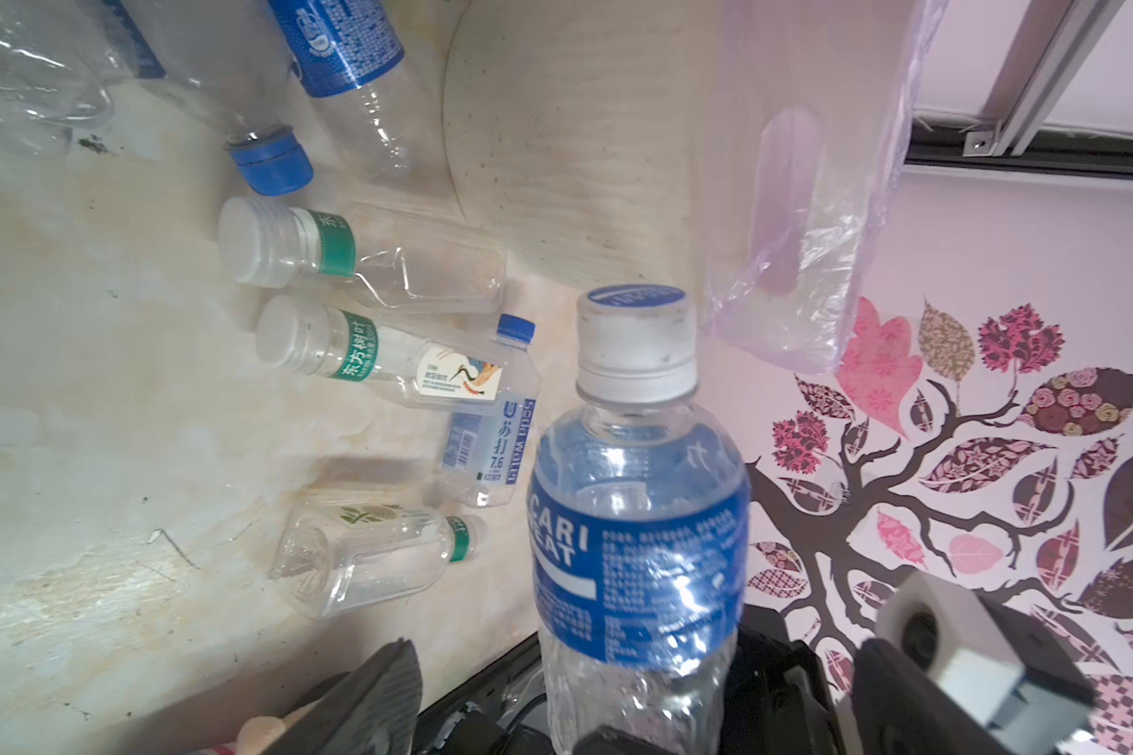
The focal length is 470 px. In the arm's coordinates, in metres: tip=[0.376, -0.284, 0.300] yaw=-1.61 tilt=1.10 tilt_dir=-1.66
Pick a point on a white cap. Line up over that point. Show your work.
White cap: pixel (636, 320)
Spot straight below the gripper: (36, 375)
Error right in the image ≈ 0.041 m
Error up in the image ≈ 0.053 m
Image right, in the arm's axes = (cos(yaw), sin(yaw)) = (cos(-1.61), sin(-1.61)) = (-0.039, -0.999)
Image up, in the arm's axes = (-sin(yaw), cos(yaw)) = (0.999, -0.039)
Move = error right × image right + error up × image up = 0.041 × (-0.039, -0.999) + 0.053 × (0.999, -0.039) = (0.051, -0.043) m
Goal = tip + move = (0.376, -0.284) + (0.051, -0.043) = (0.427, -0.327) m
Distance to move = √(0.051² + (-0.043)²) = 0.067 m
Already lined up (within 0.02 m)? 0.067 ≥ 0.02, so no
